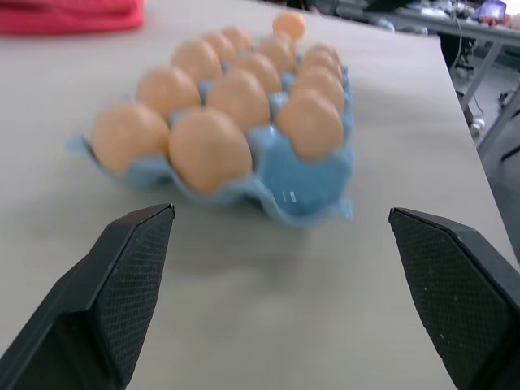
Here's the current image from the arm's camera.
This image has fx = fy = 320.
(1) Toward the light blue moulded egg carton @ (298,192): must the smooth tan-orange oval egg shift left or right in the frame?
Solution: right
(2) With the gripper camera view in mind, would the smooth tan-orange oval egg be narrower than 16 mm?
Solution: no
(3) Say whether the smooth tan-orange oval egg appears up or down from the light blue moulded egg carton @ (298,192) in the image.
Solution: up
